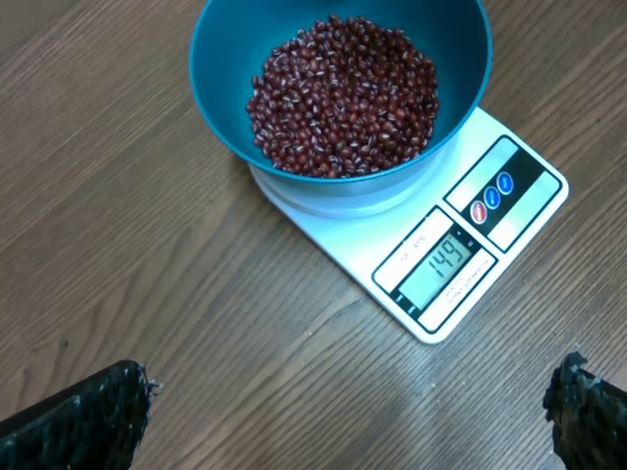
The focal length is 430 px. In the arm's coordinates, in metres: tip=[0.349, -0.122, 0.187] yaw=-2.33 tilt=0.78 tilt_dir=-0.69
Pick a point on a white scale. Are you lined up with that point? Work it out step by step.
White scale: at (426, 250)
Going straight down, the gripper lands at: (373, 379)
Error right in the image ≈ 0.035 m
Error up in the image ≈ 0.082 m
Image right, in the arm's axes = (cos(yaw), sin(yaw)) = (cos(-2.33), sin(-2.33)) = (-0.688, -0.725)
Image up, in the arm's axes = (-sin(yaw), cos(yaw)) = (0.725, -0.688)
Move = error right · image right + error up · image up = 0.035 · (-0.688, -0.725) + 0.082 · (0.725, -0.688) = (0.035, -0.082) m
Target = tip + move = (0.349, -0.122) + (0.035, -0.082) = (0.384, -0.204) m
Length of the move = √(0.035² + (-0.082)²) = 0.089 m
Lined up (within 0.02 m)? 0.089 ≥ 0.02, so no
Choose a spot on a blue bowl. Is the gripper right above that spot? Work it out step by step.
Blue bowl: at (241, 26)
Going straight down, the gripper lands at: (373, 379)
Error right in the image ≈ -0.081 m
Error up in the image ≈ 0.214 m
Image right, in the arm's axes = (cos(yaw), sin(yaw)) = (cos(-2.33), sin(-2.33)) = (-0.688, -0.725)
Image up, in the arm's axes = (-sin(yaw), cos(yaw)) = (0.725, -0.688)
Move = error right · image right + error up · image up = -0.081 · (-0.688, -0.725) + 0.214 · (0.725, -0.688) = (0.211, -0.089) m
Target = tip + move = (0.349, -0.122) + (0.211, -0.089) = (0.560, -0.211) m
Length of the move = √(0.211² + (-0.089)²) = 0.229 m
Lined up (within 0.02 m)? 0.229 ≥ 0.02, so no
